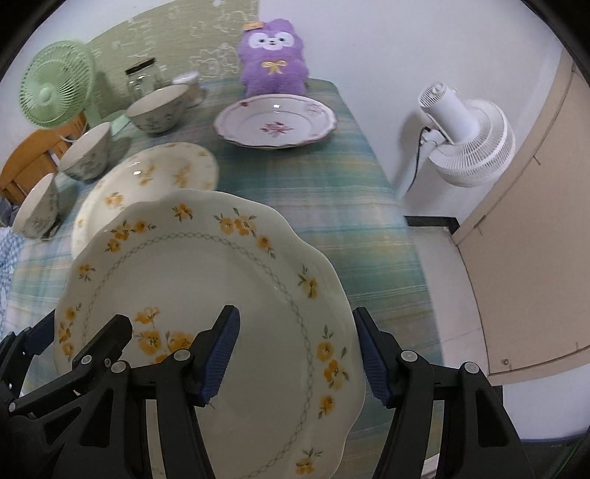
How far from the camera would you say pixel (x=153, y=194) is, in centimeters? Approx. 23.9 centimeters
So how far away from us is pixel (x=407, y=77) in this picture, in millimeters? Approx. 429 millimeters
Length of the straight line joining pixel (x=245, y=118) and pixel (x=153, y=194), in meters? Approx. 0.188 meters
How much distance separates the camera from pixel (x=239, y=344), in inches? Approx. 4.8 inches
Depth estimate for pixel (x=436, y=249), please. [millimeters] Approx. 1069 millimeters
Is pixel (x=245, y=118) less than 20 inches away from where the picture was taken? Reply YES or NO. YES
